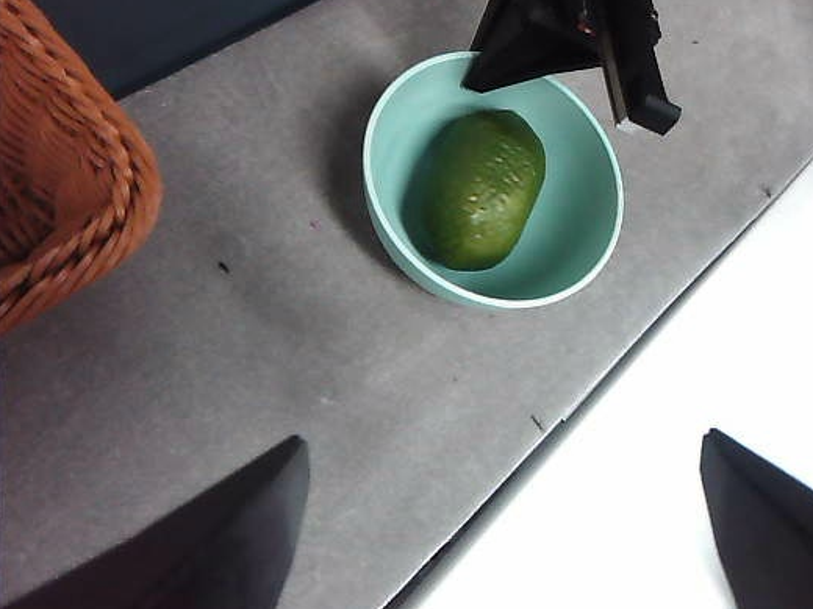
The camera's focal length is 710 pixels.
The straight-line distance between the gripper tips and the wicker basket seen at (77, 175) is 20.9 centimeters.
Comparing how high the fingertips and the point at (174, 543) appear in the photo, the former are higher.
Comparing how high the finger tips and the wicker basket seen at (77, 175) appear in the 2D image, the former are lower.
